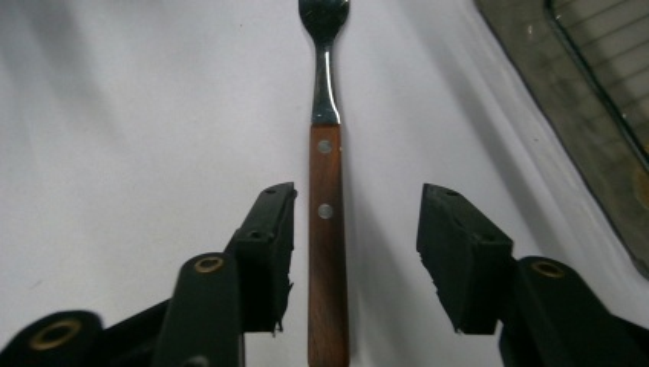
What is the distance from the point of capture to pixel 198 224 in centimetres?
14.4

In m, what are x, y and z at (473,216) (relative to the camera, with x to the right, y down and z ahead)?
(0.035, 0.008, 0.078)

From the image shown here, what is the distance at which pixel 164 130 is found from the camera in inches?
5.95

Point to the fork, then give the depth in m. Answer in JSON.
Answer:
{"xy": [326, 190], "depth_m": 0.132}

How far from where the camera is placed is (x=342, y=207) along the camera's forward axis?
132 mm

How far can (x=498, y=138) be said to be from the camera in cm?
14.0

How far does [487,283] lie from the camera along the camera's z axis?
0.224ft

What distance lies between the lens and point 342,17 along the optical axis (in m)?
0.153

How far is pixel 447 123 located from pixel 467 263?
88 millimetres

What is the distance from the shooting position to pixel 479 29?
0.486ft

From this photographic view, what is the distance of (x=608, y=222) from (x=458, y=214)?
98mm

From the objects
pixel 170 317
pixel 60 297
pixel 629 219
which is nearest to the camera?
pixel 170 317

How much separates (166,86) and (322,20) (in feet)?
0.258

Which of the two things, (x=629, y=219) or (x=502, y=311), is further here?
(x=629, y=219)

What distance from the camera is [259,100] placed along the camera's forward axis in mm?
150

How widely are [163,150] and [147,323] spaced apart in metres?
0.106

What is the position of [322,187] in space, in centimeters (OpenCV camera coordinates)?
(-0.1, 0.1, 13.3)
